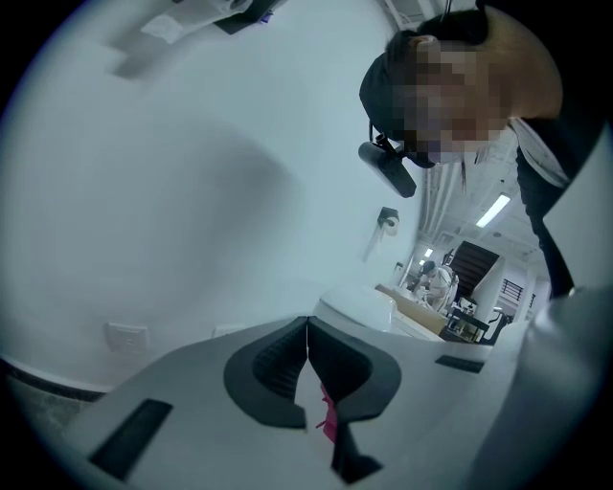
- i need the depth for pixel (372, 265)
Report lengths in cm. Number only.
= 105.1
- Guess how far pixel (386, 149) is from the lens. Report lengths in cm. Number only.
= 19.1
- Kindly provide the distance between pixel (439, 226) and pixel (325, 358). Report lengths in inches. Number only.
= 167.1
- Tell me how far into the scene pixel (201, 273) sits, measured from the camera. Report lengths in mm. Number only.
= 256
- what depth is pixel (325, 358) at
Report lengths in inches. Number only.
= 3.1
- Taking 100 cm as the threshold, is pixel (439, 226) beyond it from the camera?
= Yes
